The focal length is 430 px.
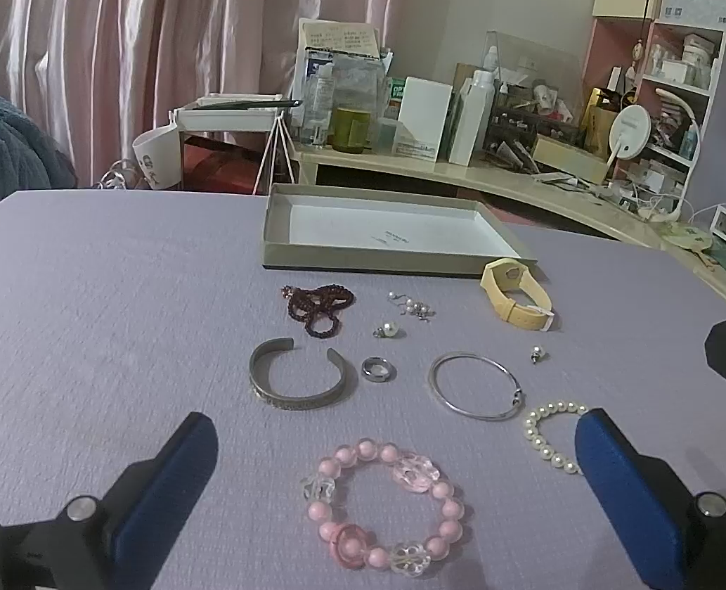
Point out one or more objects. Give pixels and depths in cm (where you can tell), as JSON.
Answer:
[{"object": "yellow watch", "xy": [517, 299]}, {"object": "empty grey tray", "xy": [394, 260], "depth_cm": 42.7}, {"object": "ring", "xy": [378, 369]}, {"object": "thin silver bangle", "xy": [475, 387]}, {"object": "silver cuff", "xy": [303, 376], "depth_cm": 29.3}, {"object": "pink bead bracelet", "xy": [385, 506]}]

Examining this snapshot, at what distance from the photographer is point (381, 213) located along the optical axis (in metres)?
0.581

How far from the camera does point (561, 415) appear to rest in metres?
0.283

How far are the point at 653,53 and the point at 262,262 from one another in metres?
1.231

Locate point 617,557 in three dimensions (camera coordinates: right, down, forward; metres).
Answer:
(0.142, 0.151, 0.182)

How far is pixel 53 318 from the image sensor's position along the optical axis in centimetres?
29.9

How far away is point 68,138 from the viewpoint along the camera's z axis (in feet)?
3.256

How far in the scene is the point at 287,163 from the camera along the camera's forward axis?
2.635 feet

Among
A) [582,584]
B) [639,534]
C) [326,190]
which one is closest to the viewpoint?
[639,534]

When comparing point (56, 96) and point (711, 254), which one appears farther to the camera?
point (56, 96)

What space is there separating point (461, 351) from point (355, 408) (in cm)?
11.0

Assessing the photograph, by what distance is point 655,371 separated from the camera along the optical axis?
34.3 cm

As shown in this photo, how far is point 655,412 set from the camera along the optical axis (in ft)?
0.959

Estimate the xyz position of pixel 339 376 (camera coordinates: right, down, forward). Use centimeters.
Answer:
(-1.7, 5.7, 29.8)

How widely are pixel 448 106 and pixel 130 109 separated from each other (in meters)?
0.844

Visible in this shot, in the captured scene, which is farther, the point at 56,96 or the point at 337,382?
the point at 56,96

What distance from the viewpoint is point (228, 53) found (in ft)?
3.231

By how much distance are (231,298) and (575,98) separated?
1305 millimetres
